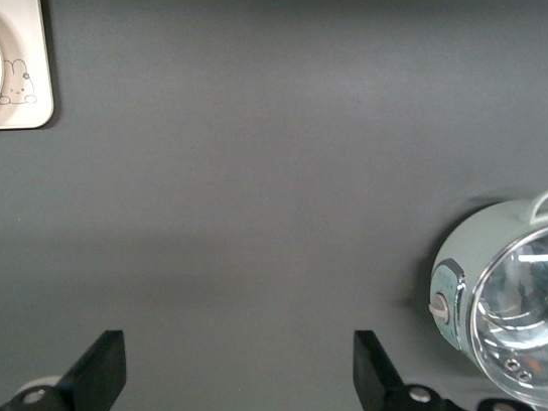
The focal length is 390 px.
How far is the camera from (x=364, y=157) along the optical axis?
0.573 meters

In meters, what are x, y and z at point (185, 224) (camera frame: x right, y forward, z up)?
(-0.136, 0.596, -0.029)

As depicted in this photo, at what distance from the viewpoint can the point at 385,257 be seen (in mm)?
603

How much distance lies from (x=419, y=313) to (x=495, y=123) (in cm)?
30.5

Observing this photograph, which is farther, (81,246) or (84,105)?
(81,246)

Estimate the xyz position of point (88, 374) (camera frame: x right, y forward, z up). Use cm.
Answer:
(-5.8, 11.7, -5.2)

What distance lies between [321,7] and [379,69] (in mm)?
115

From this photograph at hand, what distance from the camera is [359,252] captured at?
60.2 centimetres

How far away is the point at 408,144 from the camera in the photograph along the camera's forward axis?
1.866ft

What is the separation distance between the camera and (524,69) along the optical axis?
54.7 centimetres

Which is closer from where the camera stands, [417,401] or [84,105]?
[417,401]

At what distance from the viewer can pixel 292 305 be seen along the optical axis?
620 mm

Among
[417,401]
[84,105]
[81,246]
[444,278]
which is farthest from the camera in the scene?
[81,246]

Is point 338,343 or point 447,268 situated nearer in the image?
point 447,268

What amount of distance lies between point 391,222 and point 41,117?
545 millimetres

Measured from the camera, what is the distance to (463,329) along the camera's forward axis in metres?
0.487

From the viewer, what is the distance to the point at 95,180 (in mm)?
584

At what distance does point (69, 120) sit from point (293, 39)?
0.349m

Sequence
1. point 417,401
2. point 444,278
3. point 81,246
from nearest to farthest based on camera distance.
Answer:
point 417,401 → point 444,278 → point 81,246

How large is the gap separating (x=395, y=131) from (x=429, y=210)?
0.129m

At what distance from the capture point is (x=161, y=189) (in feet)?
1.921

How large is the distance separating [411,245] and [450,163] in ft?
0.435

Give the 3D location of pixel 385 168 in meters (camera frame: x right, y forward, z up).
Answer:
(0.162, 0.576, 0.054)
